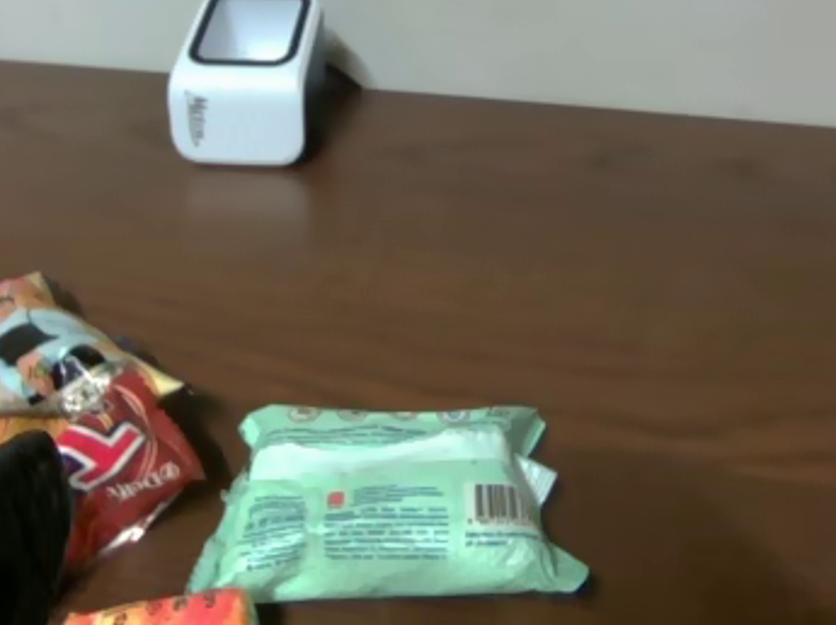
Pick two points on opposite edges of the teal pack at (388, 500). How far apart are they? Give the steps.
True size ≈ 6.2 cm
Opposite edges: (388, 413), (388, 594)
Size in the image = 594 − 413 = 181 px
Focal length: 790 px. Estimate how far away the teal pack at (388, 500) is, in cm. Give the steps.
Distance from the camera = focal length × true size ÷ size in the image = 790 × 6.2 ÷ 181 = 27.1 cm
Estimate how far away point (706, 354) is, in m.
0.361
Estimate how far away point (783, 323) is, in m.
0.380
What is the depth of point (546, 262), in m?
0.423
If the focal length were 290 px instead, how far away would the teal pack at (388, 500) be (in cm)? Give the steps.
Distance from the camera = focal length × true size ÷ size in the image = 290 × 6.2 ÷ 181 = 9.9 cm
